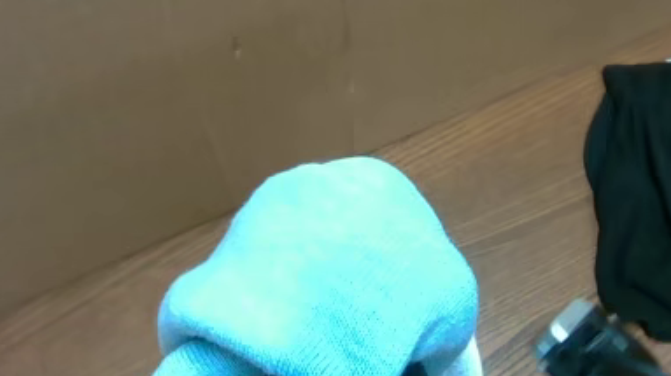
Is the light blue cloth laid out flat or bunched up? Bunched up
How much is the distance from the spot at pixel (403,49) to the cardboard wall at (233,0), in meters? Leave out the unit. 0.198
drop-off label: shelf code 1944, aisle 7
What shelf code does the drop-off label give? The drop-off label gives shelf code 1944.
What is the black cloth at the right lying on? The wood-grain surface
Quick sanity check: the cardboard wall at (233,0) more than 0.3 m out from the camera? yes
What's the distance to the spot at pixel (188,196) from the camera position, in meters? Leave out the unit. 0.582
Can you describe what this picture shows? A bunched-up light blue knit cloth is in the foreground above a wood-grain surface, with a brown cardboard-like panel behind it, and a black cloth and a dark object with a shiny part at the right.
